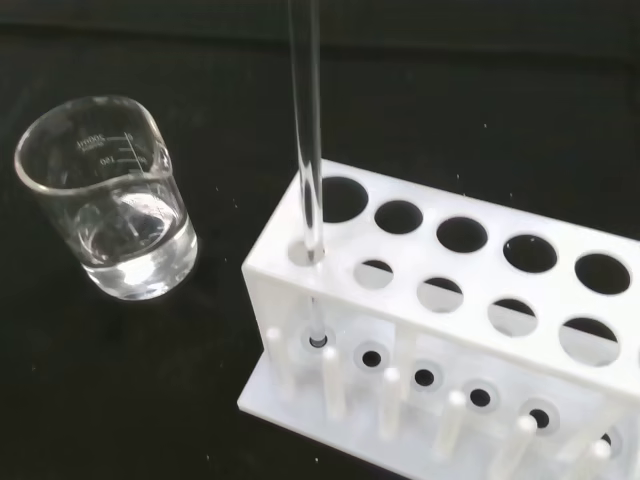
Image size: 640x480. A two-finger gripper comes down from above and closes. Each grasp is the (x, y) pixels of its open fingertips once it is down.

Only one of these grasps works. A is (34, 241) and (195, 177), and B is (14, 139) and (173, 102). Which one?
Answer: A

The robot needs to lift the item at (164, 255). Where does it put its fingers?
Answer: [[19, 219], [186, 149]]

